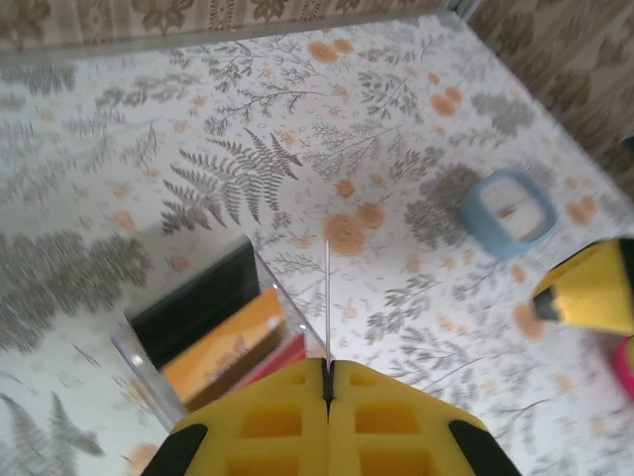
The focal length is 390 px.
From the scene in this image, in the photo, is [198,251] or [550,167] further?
[550,167]

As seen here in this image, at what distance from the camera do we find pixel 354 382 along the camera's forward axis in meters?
0.079

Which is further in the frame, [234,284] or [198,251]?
[198,251]

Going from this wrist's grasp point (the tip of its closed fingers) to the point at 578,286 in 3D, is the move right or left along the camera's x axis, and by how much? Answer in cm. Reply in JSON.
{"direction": "right", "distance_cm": 15.5}

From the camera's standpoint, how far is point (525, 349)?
38.8 centimetres

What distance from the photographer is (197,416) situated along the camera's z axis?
0.066 meters

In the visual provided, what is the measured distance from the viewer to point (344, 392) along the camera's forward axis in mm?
73

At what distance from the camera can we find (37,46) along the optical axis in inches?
14.43

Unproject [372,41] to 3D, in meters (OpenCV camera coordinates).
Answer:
(0.076, -0.284, 0.552)

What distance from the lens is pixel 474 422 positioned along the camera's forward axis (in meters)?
0.063

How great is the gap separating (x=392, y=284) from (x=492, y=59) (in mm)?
501

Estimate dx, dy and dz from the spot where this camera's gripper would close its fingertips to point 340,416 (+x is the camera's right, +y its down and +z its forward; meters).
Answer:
(0.002, -0.004, -0.028)

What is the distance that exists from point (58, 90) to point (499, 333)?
0.477m

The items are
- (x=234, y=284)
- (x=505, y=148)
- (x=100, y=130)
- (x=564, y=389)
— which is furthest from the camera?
(x=505, y=148)

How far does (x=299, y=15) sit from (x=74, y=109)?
331 mm

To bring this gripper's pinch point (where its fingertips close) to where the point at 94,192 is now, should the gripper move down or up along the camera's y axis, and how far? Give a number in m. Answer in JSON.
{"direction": "up", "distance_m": 0.071}

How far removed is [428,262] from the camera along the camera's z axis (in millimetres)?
397

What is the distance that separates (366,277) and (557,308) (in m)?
0.165

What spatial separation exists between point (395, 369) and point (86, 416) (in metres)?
0.231

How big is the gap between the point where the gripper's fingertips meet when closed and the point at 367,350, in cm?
24.7

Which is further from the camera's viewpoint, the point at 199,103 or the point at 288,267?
the point at 199,103

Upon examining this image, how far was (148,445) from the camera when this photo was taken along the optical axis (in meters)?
0.247

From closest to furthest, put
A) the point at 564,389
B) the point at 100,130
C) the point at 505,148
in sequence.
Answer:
the point at 100,130
the point at 564,389
the point at 505,148

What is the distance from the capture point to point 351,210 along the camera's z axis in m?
0.394

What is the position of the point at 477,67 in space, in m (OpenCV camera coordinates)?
(0.256, -0.277, 0.621)

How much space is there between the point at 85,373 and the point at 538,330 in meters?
0.416

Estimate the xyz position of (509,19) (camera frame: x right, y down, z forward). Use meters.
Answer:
(0.340, -0.394, 0.686)
